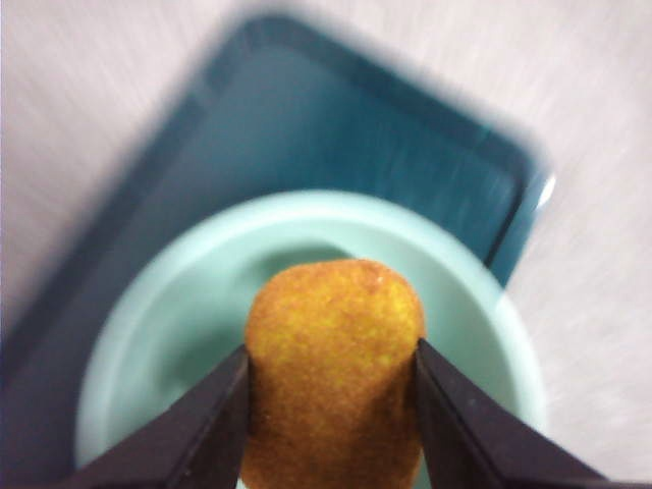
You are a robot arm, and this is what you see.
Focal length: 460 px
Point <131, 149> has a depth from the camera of 20.8 centimeters.
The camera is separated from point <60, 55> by 21.7 centimeters.
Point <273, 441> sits 10.5 centimeters from the camera.
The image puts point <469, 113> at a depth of 22.2 centimeters.
